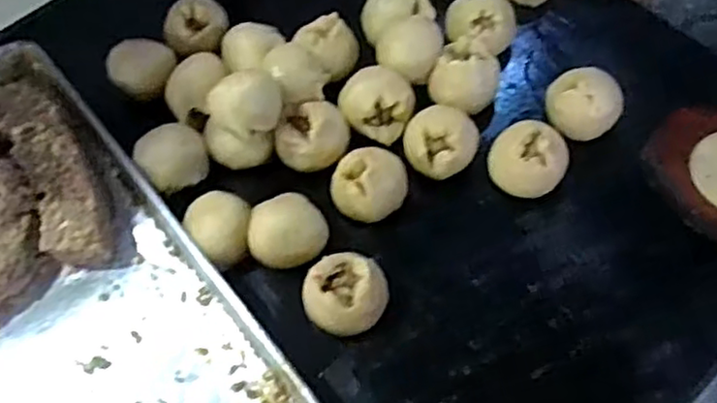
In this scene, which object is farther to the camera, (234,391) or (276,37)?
(276,37)

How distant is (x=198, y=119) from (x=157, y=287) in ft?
0.636

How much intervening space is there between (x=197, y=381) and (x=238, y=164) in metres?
0.225

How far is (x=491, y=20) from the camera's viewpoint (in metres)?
0.759

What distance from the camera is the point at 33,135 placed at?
0.731m

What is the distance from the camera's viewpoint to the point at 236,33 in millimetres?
772

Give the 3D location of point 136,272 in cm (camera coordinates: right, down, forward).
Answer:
(-23.0, 7.4, 70.5)

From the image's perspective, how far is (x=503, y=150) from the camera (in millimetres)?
686

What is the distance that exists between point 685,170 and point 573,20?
9.79 inches

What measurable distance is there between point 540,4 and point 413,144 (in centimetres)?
27.1

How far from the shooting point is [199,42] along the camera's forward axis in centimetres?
79.3

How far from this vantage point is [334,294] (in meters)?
0.630

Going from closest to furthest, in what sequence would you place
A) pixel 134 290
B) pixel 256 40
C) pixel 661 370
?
pixel 661 370 → pixel 134 290 → pixel 256 40

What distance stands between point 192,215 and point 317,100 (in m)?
0.179

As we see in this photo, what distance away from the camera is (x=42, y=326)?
0.684 m

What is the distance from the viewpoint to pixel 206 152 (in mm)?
737

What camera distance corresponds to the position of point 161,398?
0.641 meters

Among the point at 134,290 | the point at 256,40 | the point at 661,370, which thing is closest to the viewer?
the point at 661,370

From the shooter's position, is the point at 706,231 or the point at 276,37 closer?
the point at 706,231

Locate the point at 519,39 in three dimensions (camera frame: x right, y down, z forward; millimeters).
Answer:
(192, -194, 813)

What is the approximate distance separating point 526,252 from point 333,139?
0.228 metres

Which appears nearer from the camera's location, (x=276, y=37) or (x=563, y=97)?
(x=563, y=97)

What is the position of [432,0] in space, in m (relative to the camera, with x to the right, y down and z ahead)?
(0.090, -0.243, 0.824)
